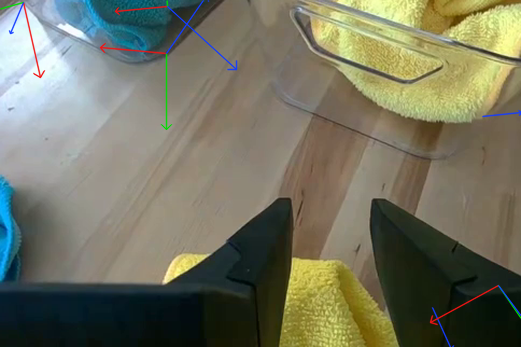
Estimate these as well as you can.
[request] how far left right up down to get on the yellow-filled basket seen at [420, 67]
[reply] 1.8 inches right and 1.5 inches up.
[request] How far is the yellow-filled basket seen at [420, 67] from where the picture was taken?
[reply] 6.5 inches.
